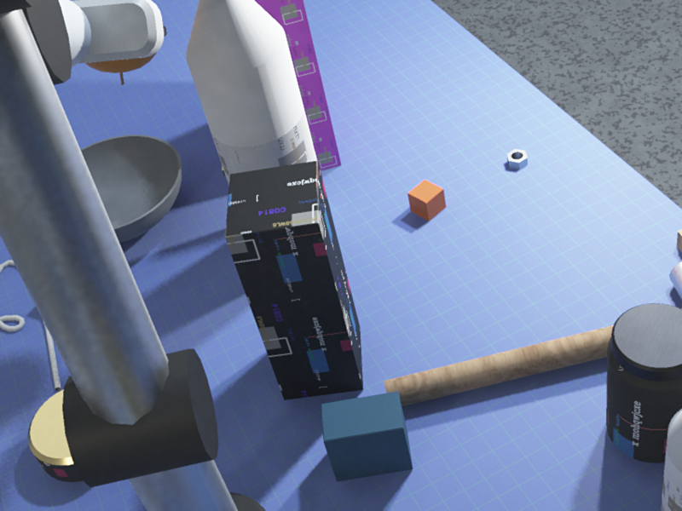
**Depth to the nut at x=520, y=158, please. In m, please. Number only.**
1.048

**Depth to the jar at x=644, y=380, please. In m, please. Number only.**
0.708

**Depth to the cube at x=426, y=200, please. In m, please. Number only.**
0.992

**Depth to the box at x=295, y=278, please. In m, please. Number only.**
0.773

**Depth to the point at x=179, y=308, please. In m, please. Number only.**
0.984

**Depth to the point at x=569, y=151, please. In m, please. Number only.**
1.045

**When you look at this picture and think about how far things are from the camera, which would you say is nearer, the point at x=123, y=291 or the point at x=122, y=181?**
point at x=123, y=291

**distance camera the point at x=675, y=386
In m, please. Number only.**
0.703

